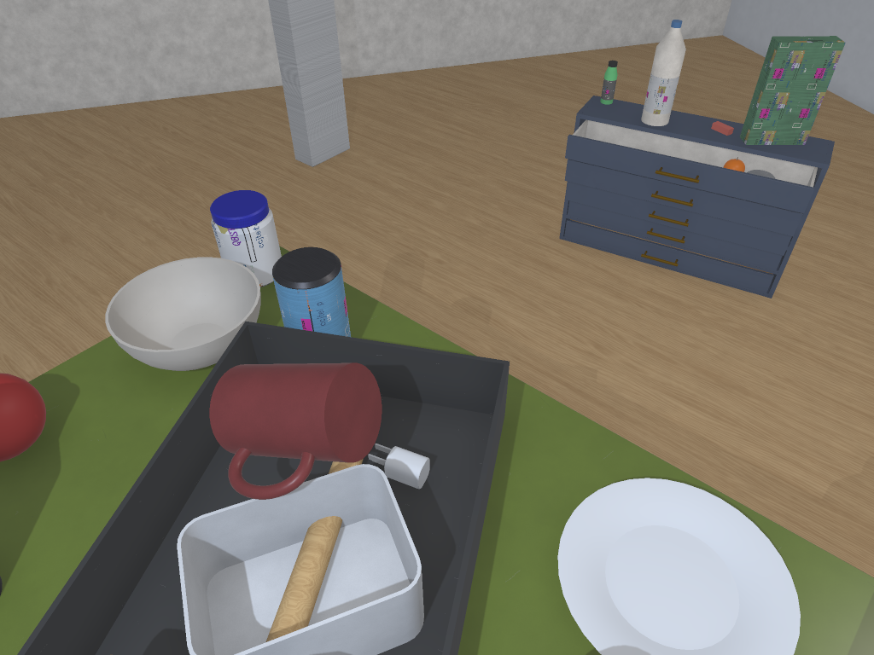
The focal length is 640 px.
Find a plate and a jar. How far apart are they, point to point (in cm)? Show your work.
Plate: at (674, 575), depth ≈ 50.3 cm
Jar: at (247, 232), depth ≈ 72.9 cm
Gap across the image ≈ 50.4 cm
Depth gap = 72.9 - 50.3 = 22.6 cm
Total distance = √(gap across the image² + depth gap²) = √(50.4² + 22.6²) = 55.2 cm
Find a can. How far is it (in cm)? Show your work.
Pixel: (311, 291)
Edge pixels: (303, 247), (315, 331)
Span in pixels = √((315 - 303)² + (331 - 247)²) = 85 px
Real span ≈ 8.3 cm
Distance = focal length · real span / span in pixels = 640 · 8.3 / 85 = 62.5 cm
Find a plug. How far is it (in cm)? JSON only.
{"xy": [404, 466], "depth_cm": 55.3}
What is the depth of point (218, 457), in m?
0.59
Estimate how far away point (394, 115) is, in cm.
339.6
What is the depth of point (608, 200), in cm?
224.4
